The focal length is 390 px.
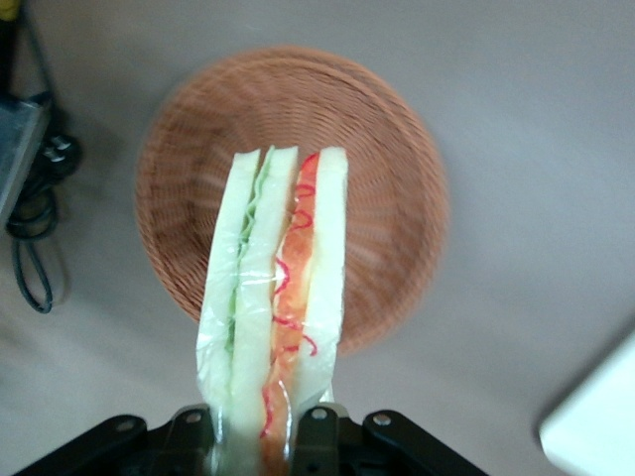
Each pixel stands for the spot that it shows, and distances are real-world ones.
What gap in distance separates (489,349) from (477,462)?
15.7cm

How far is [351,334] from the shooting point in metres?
0.383

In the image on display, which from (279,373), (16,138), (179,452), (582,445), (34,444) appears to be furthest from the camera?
(34,444)

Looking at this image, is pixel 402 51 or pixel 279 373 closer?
pixel 279 373

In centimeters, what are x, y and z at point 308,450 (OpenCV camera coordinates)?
(-0.3, 5.0, 9.2)

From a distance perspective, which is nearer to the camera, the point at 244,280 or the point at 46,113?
the point at 244,280

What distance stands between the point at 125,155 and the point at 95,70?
3.41 inches

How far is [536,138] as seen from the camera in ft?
1.162

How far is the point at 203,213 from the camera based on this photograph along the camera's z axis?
0.401 m

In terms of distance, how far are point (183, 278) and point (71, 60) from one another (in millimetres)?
250

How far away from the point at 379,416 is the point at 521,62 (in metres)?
0.352

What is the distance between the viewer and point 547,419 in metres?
0.434

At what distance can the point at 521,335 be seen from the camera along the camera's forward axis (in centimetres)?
41.1

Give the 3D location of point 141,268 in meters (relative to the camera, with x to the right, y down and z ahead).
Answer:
(-0.211, 0.030, 0.453)

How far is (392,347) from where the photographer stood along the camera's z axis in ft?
1.435

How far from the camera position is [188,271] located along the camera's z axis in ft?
1.306

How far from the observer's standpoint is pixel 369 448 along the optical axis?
0.099 metres
